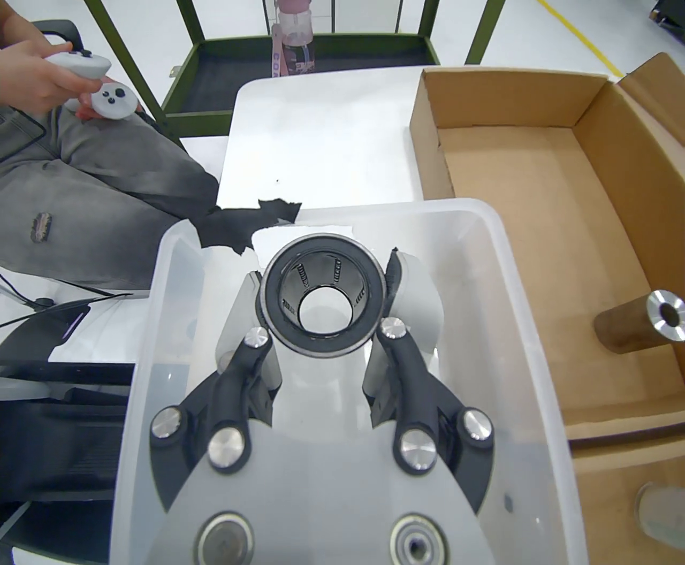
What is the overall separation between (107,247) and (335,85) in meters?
0.455

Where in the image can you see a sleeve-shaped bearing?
[342,273]

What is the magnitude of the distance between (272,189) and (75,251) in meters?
0.381

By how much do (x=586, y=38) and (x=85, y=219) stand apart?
2.947 meters

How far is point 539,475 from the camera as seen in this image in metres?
0.103

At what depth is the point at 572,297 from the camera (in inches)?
8.46

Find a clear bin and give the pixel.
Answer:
[498, 251]

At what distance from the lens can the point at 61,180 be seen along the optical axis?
383mm

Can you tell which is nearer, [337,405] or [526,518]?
[526,518]

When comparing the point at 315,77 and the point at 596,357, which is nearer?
the point at 596,357

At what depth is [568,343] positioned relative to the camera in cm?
20.0

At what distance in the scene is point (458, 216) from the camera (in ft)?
0.498

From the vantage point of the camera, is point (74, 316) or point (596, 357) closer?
point (596, 357)

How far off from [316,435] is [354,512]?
0.162 meters

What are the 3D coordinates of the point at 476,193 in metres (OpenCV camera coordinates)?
(0.149, -0.082, 0.264)

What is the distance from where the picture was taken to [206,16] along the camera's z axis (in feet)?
5.827

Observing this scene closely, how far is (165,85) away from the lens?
4.499 ft

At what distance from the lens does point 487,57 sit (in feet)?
4.651

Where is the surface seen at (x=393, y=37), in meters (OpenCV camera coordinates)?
(0.162, -0.647, 0.670)
